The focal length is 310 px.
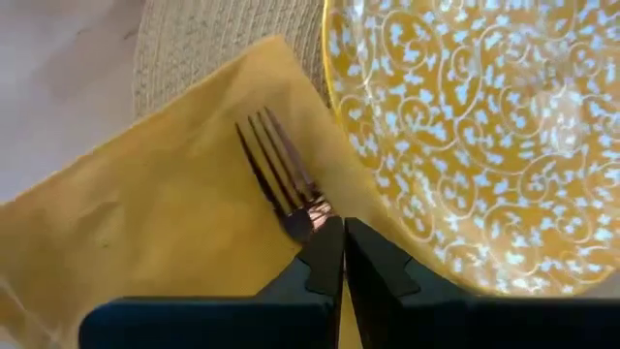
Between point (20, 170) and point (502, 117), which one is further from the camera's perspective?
point (502, 117)

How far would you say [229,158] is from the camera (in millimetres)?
118

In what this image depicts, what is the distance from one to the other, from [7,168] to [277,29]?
0.363ft

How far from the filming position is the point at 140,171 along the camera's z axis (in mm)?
103

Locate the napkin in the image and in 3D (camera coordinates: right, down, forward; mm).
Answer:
[145,223], at (-55, 15, 103)

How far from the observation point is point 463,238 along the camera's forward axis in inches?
5.71

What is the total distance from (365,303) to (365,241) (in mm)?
16

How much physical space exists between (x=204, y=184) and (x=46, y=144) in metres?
0.054

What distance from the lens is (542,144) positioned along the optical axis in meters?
0.176

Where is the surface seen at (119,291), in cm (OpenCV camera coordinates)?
(-6.0, 3.6, 9.7)

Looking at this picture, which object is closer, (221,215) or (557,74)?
(221,215)

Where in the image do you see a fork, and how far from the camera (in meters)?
(276, 166), 0.123 meters

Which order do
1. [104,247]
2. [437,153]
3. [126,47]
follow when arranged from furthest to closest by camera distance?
[437,153], [126,47], [104,247]

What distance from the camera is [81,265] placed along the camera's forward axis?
9.4cm

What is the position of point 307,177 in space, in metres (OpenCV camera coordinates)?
(-0.002, 0.000, 0.125)

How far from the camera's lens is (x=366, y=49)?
0.477 feet

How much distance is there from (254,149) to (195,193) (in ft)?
0.089

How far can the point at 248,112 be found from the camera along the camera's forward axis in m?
0.120

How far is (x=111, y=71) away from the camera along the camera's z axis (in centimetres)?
11.5
